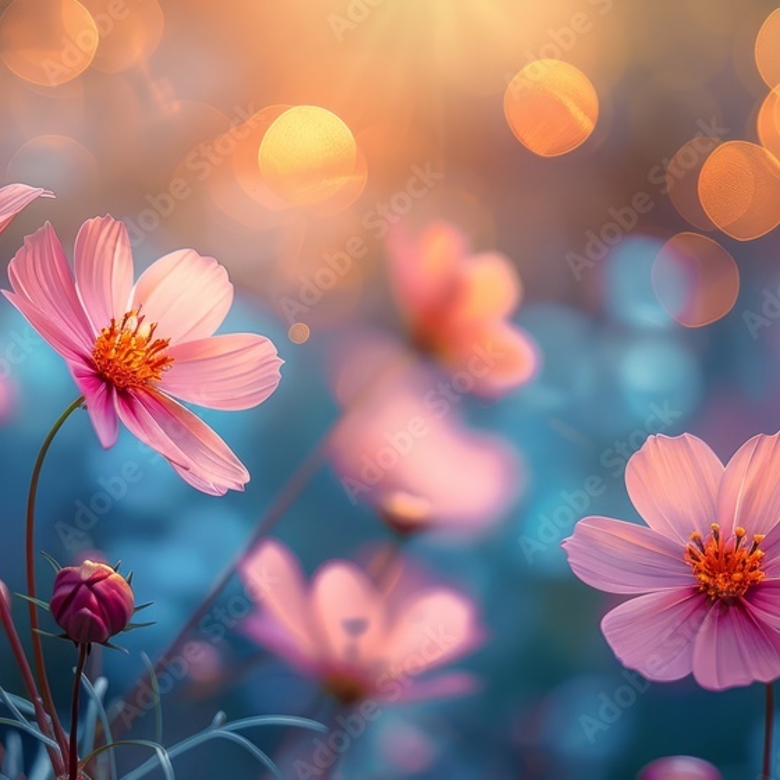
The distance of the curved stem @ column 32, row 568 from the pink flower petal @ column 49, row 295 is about 5.7 centimeters.
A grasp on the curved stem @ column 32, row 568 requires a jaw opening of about 0.2 centimeters.
